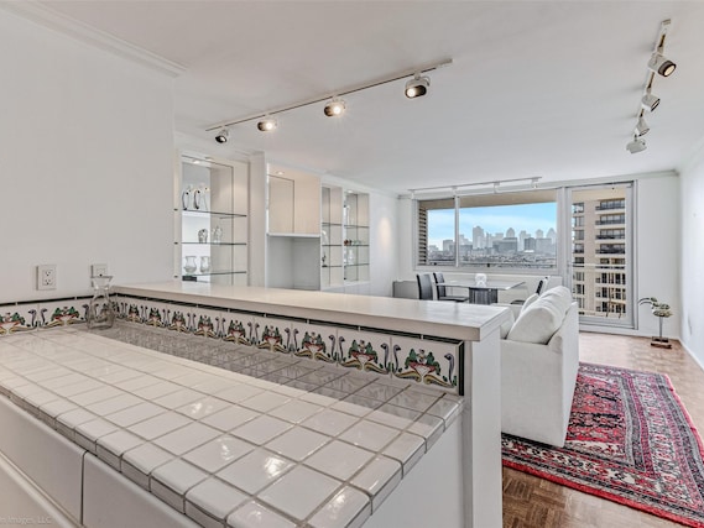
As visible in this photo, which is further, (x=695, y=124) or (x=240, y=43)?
(x=695, y=124)

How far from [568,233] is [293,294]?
230 inches

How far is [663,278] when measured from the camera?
5242 millimetres

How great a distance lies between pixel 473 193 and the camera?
6.73m

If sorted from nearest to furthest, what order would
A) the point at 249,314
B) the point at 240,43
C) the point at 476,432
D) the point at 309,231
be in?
1. the point at 476,432
2. the point at 249,314
3. the point at 240,43
4. the point at 309,231

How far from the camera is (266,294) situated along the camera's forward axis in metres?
1.58

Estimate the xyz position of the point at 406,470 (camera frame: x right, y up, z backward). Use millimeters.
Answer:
(103, -388, -705)

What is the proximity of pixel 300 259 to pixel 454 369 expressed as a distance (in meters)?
4.42

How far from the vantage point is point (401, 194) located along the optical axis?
734cm

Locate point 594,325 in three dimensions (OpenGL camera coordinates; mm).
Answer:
(3827, -974, -5825)

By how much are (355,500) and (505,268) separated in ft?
21.7

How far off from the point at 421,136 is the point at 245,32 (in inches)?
81.2

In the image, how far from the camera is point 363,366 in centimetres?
115

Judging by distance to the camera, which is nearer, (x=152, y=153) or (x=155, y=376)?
(x=155, y=376)

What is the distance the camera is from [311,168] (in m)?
4.96

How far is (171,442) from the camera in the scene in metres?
0.78

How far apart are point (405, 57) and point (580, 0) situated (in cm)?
86

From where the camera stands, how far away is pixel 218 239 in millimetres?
3939

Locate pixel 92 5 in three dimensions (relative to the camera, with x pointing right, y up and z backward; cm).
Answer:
(-115, 115, -171)

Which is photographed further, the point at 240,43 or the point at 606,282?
the point at 606,282

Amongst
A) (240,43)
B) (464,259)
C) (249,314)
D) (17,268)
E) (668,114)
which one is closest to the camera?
(249,314)

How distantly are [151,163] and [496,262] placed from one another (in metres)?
5.92

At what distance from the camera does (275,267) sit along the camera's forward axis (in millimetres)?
5063
